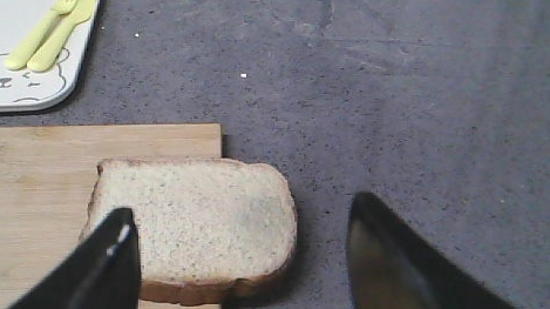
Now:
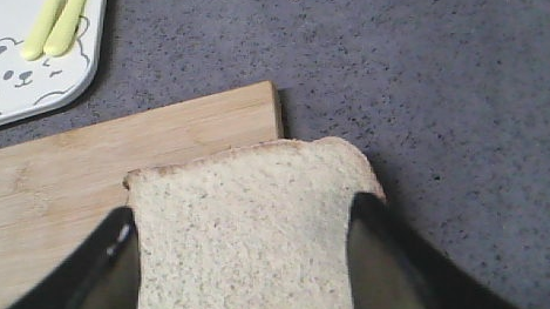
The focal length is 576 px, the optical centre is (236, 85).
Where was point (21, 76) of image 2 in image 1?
[1, 80]
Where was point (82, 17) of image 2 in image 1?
[64, 48]
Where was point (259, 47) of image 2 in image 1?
[211, 103]
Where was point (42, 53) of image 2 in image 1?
[25, 67]
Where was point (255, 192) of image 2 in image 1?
[202, 188]
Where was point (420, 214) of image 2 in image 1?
[313, 232]
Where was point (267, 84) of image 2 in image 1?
[217, 125]
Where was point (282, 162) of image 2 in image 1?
[225, 173]
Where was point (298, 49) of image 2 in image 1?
[241, 110]
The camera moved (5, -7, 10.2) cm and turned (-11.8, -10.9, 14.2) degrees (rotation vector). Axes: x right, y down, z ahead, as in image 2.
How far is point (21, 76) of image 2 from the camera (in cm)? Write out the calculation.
Match in image 1: (1, 80)
Lens distortion: small
Without the rotation = (1, 80) rotated by (11.8, 10.9, -14.2) degrees = (109, 7)
Shift in x = 109 − 21 = 88 px
Pixels from centre = 109 − 236 = -127 px
Depth = (focal length × move right − pixels from centre × move ahead) / shift = (576 × 5 − (-127) × 10.2) / 88 = (2880 − (-1295.4)) / 88 = 4175.4 / 88 = 47.4 cm
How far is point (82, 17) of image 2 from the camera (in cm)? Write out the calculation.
Match in image 1: (64, 48)
Lens distortion: small
Without the rotation = (64, 48) rotated by (11.8, 10.9, -14.2) degrees = (156, -40)
Shift in x = 156 − 82 = 74 px
Pixels from centre = 156 − 236 = -80 px
Depth = (focal length × move right − pixels from centre × move ahead) / shift = (576 × 5 − (-80) × 10.2) / 74 = (2880 − (-816)) / 74 = 3696 / 74 = 49.9 cm
